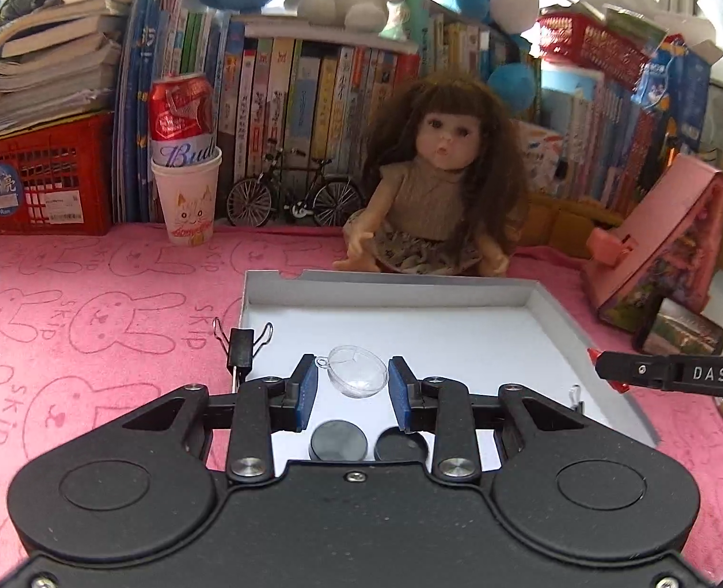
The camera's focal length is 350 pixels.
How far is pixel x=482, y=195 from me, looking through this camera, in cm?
34.7

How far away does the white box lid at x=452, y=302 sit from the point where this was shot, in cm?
33.9

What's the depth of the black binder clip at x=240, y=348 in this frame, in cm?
20.4

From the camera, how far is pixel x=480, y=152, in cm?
32.5

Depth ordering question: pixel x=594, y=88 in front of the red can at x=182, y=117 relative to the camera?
No.

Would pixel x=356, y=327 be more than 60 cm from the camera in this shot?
No.

